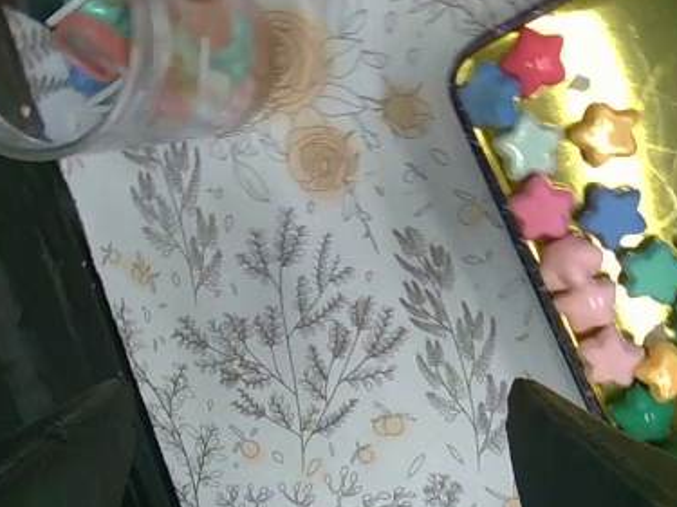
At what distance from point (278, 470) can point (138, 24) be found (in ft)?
0.72

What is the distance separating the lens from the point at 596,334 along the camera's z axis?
0.883ft

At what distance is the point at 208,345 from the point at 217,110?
12.1 cm

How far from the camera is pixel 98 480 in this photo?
120mm

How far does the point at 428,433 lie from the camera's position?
309 mm

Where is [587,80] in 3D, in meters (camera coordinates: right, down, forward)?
(0.089, -0.062, 0.261)

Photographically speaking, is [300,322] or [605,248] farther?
[300,322]

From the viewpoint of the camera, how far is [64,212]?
12.73 inches

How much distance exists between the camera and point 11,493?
88mm

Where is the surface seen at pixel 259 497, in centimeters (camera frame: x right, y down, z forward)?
(-3.8, 11.7, 33.1)

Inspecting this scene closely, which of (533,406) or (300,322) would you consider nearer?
(533,406)

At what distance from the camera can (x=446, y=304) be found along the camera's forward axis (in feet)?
0.97

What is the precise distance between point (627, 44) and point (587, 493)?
7.94 inches

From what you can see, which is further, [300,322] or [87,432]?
[300,322]

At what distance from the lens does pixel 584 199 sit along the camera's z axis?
0.26m

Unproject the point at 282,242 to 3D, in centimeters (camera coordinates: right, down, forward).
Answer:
(-2.4, -0.4, 30.3)

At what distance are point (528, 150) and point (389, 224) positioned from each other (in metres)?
0.06

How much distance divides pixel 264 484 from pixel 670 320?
192 millimetres

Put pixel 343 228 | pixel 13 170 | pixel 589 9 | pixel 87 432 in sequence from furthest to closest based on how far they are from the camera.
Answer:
pixel 13 170 → pixel 343 228 → pixel 589 9 → pixel 87 432

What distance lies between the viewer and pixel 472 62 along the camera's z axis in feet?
0.83

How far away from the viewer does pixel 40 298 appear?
0.33 m

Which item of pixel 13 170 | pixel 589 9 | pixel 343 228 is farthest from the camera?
pixel 13 170

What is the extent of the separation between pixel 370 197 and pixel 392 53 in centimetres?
5.6
